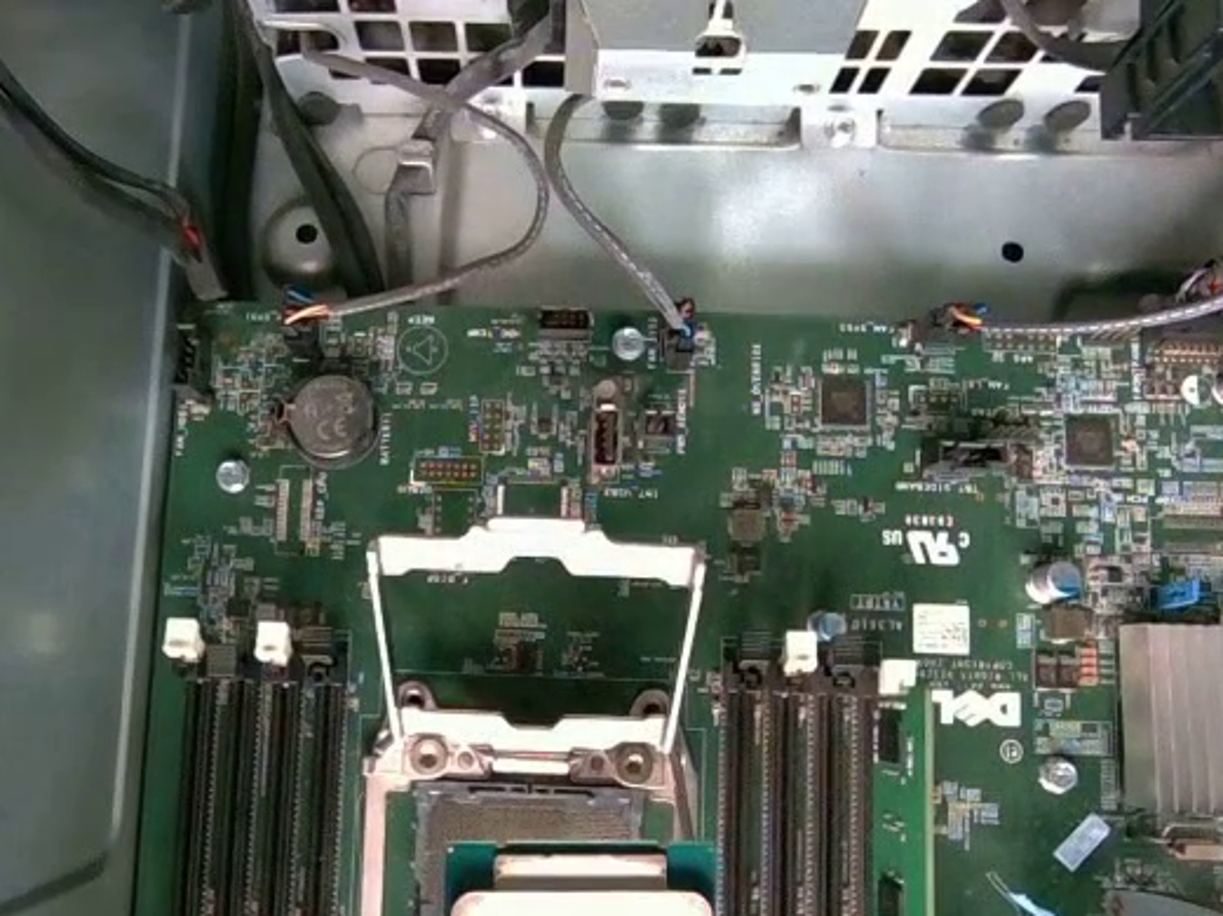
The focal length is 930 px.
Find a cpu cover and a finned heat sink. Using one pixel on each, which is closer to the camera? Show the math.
Cpu cover: at (538, 553), depth ~ 16.7 cm
Finned heat sink: at (1196, 717), depth ~ 20.1 cm
Compare the depths: 16.7 < 20.1
Closer: cpu cover
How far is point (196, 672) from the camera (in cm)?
20.9
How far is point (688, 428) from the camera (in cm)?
22.3
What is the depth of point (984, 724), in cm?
21.3
